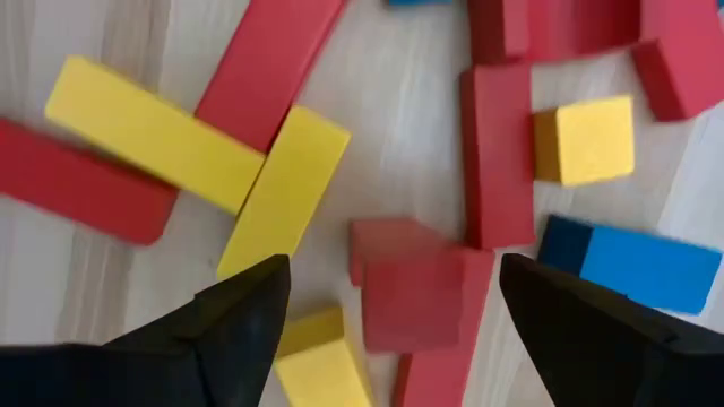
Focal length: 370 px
**Question:** Looking at this frame, should the TCP go left to align with the blue block at (652, 267)? (Y/N)
**Answer:** N

**Question:** In order to align with the red block at (96, 192), should the arm translate left or right?
**Answer:** left

**Question:** Give the two-axis move, ignoring depth, that centers the gripper on the long yellow block at (318, 365). Use centimetres. Just the number. Count right and up as positive.
**Answer:** [-2.8, -5.2]

